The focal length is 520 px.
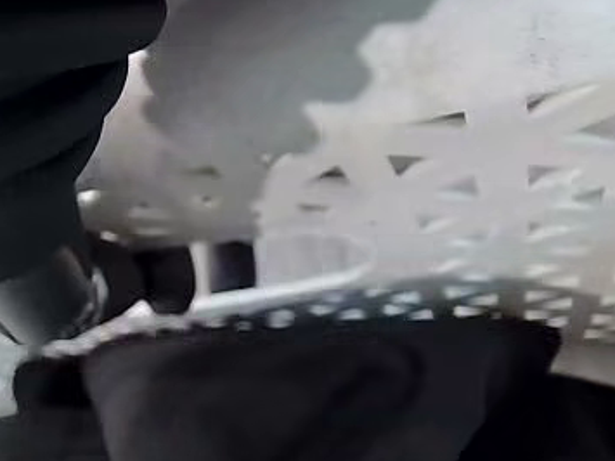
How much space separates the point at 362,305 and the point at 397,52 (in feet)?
0.324

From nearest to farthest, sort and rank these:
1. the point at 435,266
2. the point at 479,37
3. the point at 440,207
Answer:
1. the point at 479,37
2. the point at 440,207
3. the point at 435,266

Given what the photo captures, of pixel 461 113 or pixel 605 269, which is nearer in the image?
pixel 461 113

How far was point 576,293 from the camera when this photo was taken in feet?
0.513

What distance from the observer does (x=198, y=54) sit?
0.080 metres

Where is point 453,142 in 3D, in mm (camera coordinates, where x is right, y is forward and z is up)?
(24, 86, 14)

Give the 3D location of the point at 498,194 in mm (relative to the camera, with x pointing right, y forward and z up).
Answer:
(37, 101, 7)

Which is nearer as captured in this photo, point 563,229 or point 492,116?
point 492,116

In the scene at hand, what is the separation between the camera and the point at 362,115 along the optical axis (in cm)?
8.1

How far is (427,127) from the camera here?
0.082 meters

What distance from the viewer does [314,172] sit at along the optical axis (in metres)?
0.095

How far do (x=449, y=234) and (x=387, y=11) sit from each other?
59mm

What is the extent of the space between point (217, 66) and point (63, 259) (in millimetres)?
39

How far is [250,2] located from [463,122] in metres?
0.037

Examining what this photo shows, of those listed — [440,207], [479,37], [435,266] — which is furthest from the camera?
[435,266]

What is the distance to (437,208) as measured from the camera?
0.106 metres

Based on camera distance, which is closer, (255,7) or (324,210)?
(255,7)

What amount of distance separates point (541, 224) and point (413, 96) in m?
0.052

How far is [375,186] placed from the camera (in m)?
0.099

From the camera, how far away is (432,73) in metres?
0.076

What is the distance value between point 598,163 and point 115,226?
97 millimetres

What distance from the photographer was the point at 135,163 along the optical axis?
95 millimetres

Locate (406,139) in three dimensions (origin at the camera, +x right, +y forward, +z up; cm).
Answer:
(1.6, 8.5, 1.5)
